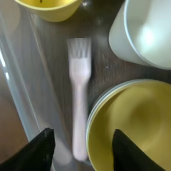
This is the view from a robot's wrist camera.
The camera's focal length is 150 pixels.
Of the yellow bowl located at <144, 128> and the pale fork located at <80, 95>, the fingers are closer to the pale fork.
